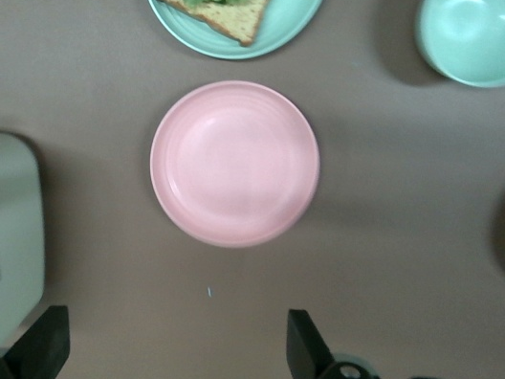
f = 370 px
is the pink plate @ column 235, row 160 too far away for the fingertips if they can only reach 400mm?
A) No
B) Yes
A
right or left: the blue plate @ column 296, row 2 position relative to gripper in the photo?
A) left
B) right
B
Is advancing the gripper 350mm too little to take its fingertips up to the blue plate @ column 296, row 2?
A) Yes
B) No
B
